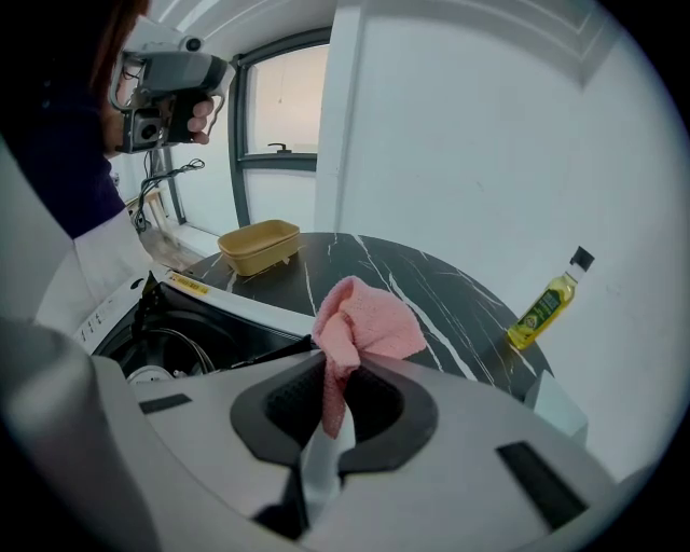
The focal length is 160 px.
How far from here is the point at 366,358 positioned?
89mm

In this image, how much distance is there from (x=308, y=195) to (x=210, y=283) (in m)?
0.89

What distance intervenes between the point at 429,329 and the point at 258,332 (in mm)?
242

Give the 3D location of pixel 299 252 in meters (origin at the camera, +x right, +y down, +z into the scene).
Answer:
(-0.102, -0.046, 0.378)

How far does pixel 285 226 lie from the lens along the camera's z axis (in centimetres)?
38.5

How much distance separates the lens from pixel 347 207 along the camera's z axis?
71.7 cm

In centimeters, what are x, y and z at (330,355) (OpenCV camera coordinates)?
(-0.7, 4.9, 9.0)

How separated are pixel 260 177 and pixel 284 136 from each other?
1.153ft

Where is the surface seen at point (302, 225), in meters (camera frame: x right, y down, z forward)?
(-0.290, -0.336, 1.142)

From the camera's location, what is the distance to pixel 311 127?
78.2 cm

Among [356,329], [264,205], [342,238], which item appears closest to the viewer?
[356,329]

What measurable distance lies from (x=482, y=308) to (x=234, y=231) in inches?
22.34

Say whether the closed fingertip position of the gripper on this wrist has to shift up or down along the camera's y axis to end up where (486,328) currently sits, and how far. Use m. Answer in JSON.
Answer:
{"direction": "down", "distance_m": 0.054}

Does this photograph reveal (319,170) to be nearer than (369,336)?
No

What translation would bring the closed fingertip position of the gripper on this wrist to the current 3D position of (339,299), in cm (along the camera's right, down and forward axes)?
(0.5, -3.5, 0.2)

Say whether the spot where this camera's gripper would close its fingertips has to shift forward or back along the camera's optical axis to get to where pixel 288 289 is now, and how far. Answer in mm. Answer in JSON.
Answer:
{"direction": "forward", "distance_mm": 171}

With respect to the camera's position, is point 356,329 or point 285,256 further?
point 285,256

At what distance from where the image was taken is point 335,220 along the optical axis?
2.435 feet

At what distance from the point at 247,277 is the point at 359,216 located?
1.871 ft

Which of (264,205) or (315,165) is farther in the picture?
(264,205)

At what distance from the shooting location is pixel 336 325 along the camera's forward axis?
0.324 feet

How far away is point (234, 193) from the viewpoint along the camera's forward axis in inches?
44.51

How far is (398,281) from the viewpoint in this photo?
327mm

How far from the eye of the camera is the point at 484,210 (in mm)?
496

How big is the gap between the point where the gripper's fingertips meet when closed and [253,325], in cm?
7.0

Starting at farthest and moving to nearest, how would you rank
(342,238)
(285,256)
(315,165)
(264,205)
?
(264,205) > (315,165) > (342,238) > (285,256)

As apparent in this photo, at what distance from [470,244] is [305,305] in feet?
2.32
